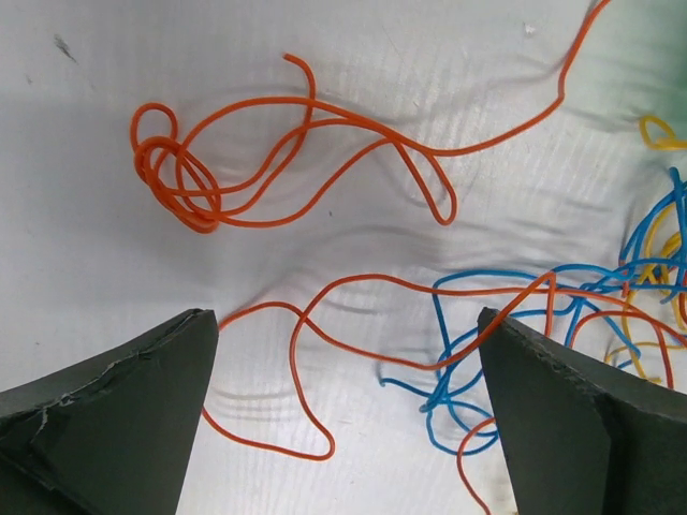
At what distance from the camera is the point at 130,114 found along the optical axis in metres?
0.14

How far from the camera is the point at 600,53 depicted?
0.15 metres

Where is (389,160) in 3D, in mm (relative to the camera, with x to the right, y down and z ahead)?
(15, -32, 156)

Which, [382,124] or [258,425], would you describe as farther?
[258,425]

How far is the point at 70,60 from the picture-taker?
5.23 inches

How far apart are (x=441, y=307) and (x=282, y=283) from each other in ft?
0.20

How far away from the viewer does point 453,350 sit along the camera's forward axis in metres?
0.19

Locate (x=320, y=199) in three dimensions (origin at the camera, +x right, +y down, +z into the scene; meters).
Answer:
(-0.008, -0.020, 0.158)

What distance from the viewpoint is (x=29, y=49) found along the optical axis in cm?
13.1

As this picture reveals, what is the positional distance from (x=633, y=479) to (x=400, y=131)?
0.12m

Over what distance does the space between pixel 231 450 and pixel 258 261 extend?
0.285 feet

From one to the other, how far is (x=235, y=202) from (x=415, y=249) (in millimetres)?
65

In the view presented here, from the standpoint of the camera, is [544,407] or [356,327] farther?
[356,327]

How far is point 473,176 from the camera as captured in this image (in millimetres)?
162

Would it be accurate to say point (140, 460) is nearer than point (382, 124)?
Yes

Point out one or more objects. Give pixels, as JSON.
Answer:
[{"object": "orange cable", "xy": [173, 177]}]

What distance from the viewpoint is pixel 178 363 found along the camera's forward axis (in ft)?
0.39

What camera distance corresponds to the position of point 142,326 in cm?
16.8
